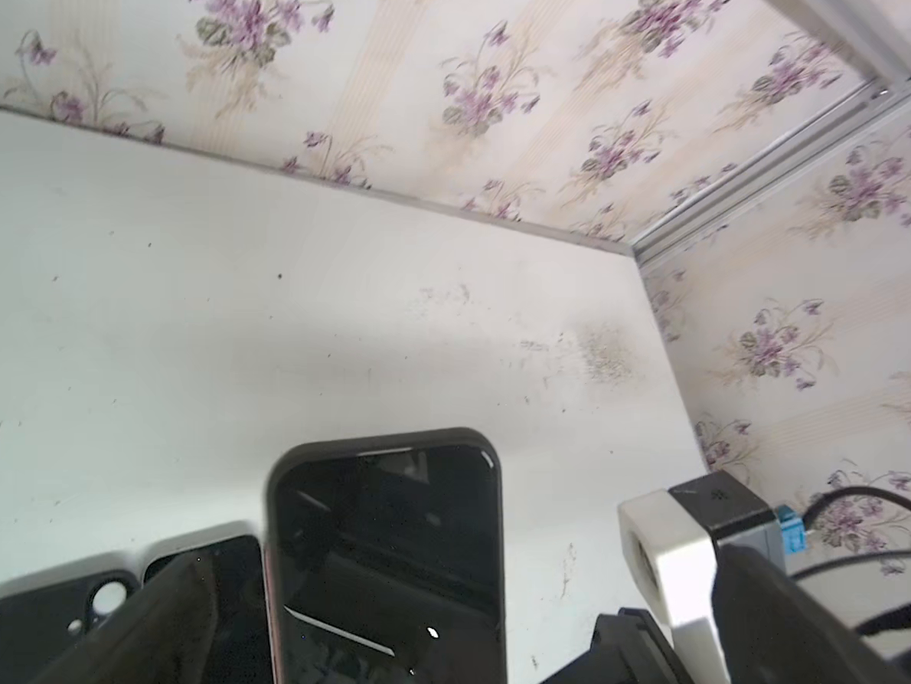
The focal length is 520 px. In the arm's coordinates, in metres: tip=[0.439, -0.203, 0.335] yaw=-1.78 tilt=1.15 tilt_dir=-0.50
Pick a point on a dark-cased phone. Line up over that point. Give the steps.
Dark-cased phone: pixel (383, 554)
Spot straight below the gripper: (302, 616)
Gap right in the image ≈ 0.017 m
Gap up in the image ≈ 0.015 m
Image right, in the arm's axes = (cos(yaw), sin(yaw)) = (cos(-1.78), sin(-1.78)) = (-0.208, -0.978)
Image up, in the arm's axes = (-sin(yaw), cos(yaw)) = (0.978, -0.208)
Move = gap right × image right + gap up × image up = 0.017 × (-0.208, -0.978) + 0.015 × (0.978, -0.208) = (0.011, -0.020) m
New position = tip + move = (0.439, -0.203) + (0.011, -0.020) = (0.450, -0.223) m
Distance to move = √(0.011² + (-0.020)²) = 0.023 m
Lined up already (within 0.02 m)? 0.023 ≥ 0.02, so no
